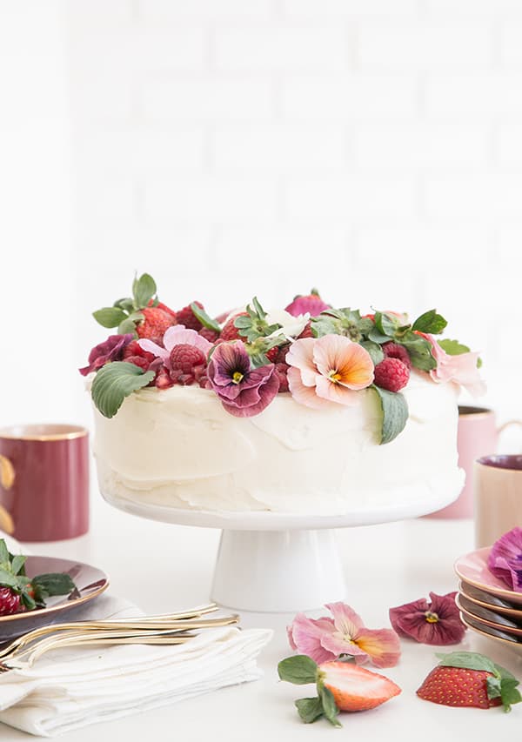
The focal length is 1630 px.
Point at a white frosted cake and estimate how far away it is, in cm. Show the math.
Pixel: (277, 409)
Endpoints: (96, 412), (478, 391)
Apparent size = √((478 − 96)² + (412 − 391)²) = 383 px
Real size ≈ 21.6 cm
Depth = focal length × real size ÷ apparent size = 1630 × 21.6 ÷ 383 = 91.9 cm
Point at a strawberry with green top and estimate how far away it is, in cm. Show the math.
Pixel: (336, 687)
Endpoints: (279, 677), (397, 695)
Apparent size = √((397 − 279)² + (695 − 677)²) = 119 px
Real size ≈ 5.9 cm
Depth = focal length × real size ÷ apparent size = 1630 × 5.9 ÷ 119 = 80.8 cm
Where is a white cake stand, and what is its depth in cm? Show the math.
Pixel: (278, 551)
Endpoints: (109, 502), (456, 497)
Apparent size = √((456 − 109)² + (502 − 497)²) = 347 px
Real size ≈ 20.8 cm
Depth = focal length × real size ÷ apparent size = 1630 × 20.8 ÷ 347 = 97.7 cm
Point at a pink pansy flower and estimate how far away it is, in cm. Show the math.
Pixel: (343, 638)
Endpoints: (288, 627), (399, 648)
Apparent size = √((399 − 288)² + (648 − 627)²) = 113 px
Real size ≈ 6.0 cm
Depth = focal length × real size ÷ apparent size = 1630 × 6.0 ÷ 113 = 86.5 cm
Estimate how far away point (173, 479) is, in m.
0.922
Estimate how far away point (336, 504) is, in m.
0.912
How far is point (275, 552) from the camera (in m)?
0.976
